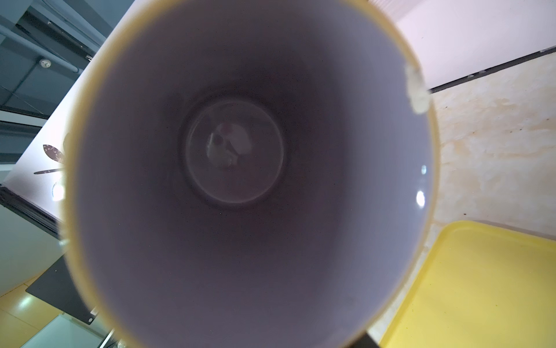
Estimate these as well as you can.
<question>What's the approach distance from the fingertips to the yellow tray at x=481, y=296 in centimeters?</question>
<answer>roughly 9.0 cm</answer>
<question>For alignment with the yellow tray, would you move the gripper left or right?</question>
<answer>right</answer>
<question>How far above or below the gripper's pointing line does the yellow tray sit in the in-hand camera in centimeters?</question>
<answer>16.8 cm down</answer>
